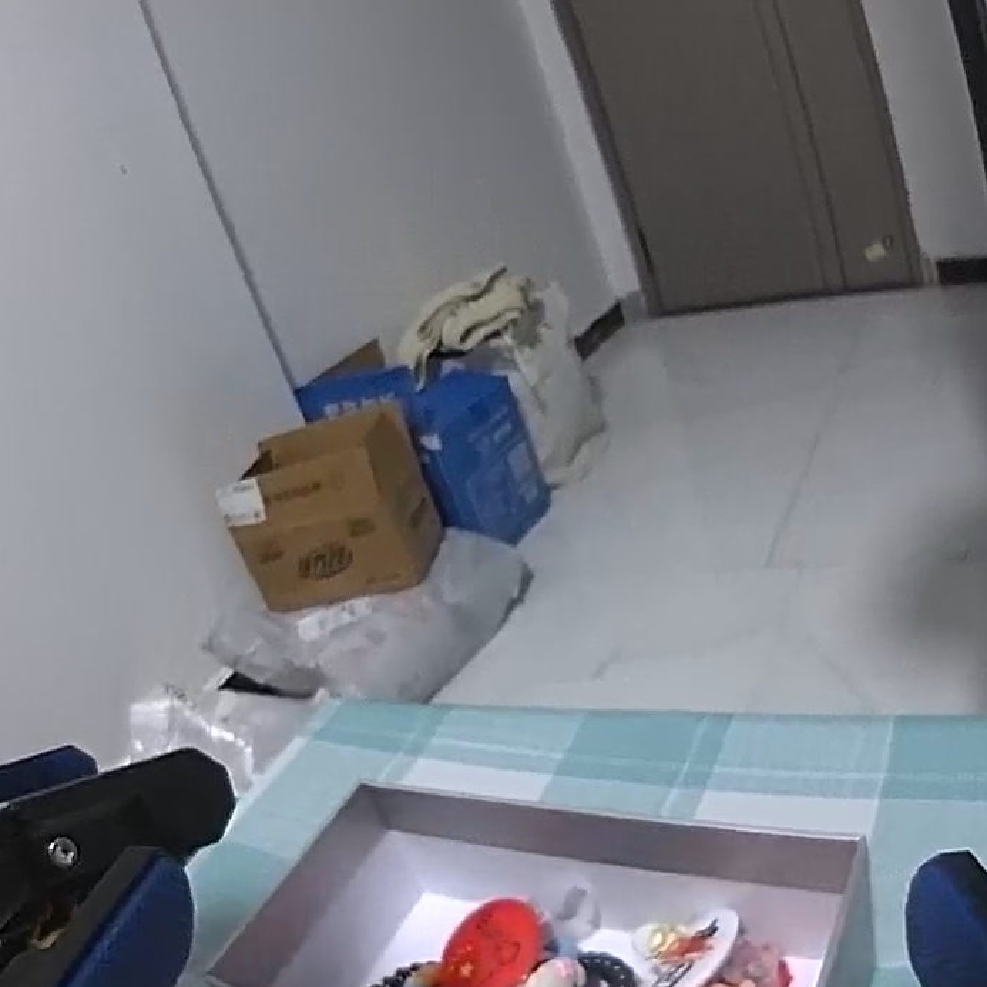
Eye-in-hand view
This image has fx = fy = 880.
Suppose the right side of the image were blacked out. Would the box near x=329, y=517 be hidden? No
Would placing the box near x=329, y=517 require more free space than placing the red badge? Yes
